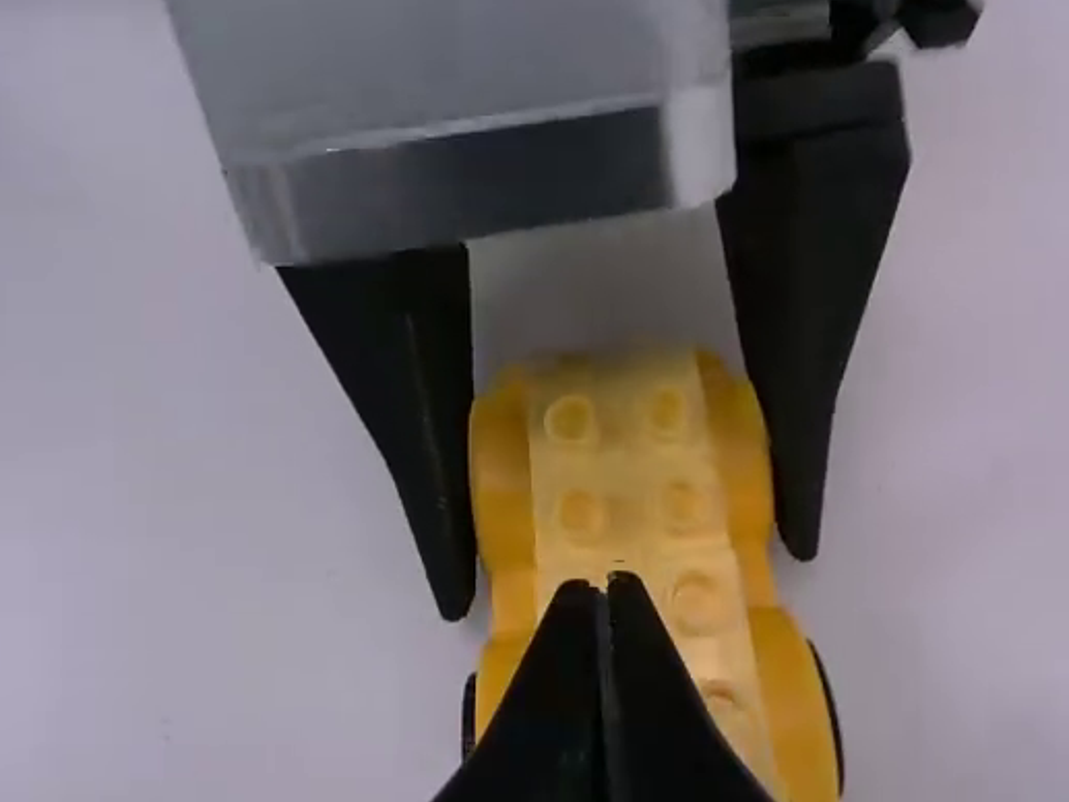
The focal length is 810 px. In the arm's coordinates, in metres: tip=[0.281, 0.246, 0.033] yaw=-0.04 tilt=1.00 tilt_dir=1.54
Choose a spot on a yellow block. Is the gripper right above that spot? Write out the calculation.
Yellow block: at (613, 464)
Where the gripper would land: (606, 696)
Offset right in the image: about 0.002 m
Offset up in the image: about 0.032 m
Image right, in the arm's axes = (cos(yaw), sin(yaw)) = (cos(-0.04), sin(-0.04)) = (0.999, -0.040)
Image up, in the arm's axes = (-sin(yaw), cos(yaw)) = (0.040, 0.999)
Move = offset right * image right + offset up * image up = 0.002 * (0.999, -0.040) + 0.032 * (0.040, 0.999) = (0.003, 0.032) m
Target = tip + move = (0.281, 0.246) + (0.003, 0.032) = (0.284, 0.278) m
Distance to move = sqrt(0.003^2 + 0.032^2) = 0.032 m
Lined up (within 0.02 m)? 0.032 >= 0.02, so no
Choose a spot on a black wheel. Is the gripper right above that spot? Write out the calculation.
Black wheel: at (836, 743)
Where the gripper would land: (606, 696)
Offset right in the image: about 0.037 m
Offset up in the image: about -0.010 m
Image right, in the arm's axes = (cos(yaw), sin(yaw)) = (cos(-0.04), sin(-0.04)) = (0.999, -0.040)
Image up, in the arm's axes = (-sin(yaw), cos(yaw)) = (0.040, 0.999)
Move = offset right * image right + offset up * image up = 0.037 * (0.999, -0.040) + (-0.010) * (0.040, 0.999) = (0.037, -0.011) m
Target = tip + move = (0.281, 0.246) + (0.037, -0.011) = (0.318, 0.235) m
Distance to move = sqrt(0.037^2 + (-0.011)^2) = 0.039 m
Lined up (within 0.02 m)? 0.039 >= 0.02, so no
